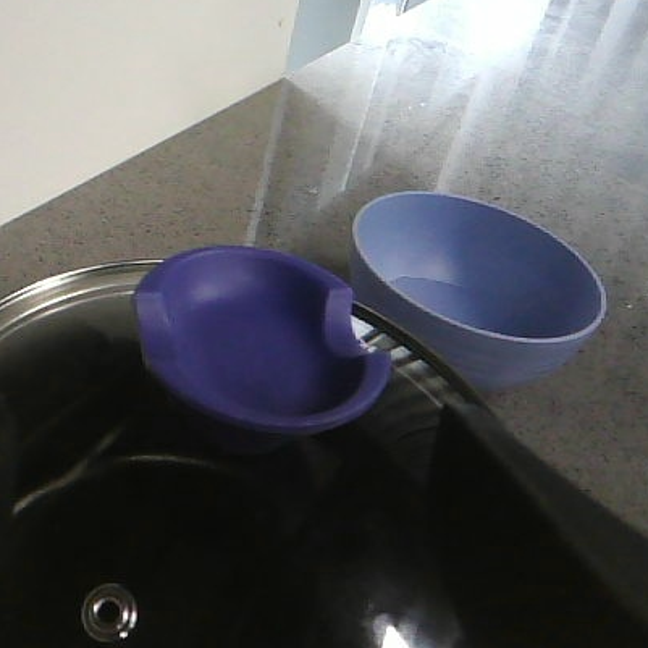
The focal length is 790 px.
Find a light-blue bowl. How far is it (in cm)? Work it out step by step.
Pixel: (482, 285)
Edges: (369, 204), (574, 353)
Size in pixels = √((574 - 369)² + (353 - 204)²) = 253 px
Actual size ≈ 15.5 cm
Depth = focal length · actual size / size in pixels = 790 · 15.5 / 253 = 48.4 cm
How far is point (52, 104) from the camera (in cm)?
51.2
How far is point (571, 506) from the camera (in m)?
0.085
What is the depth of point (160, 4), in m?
0.571
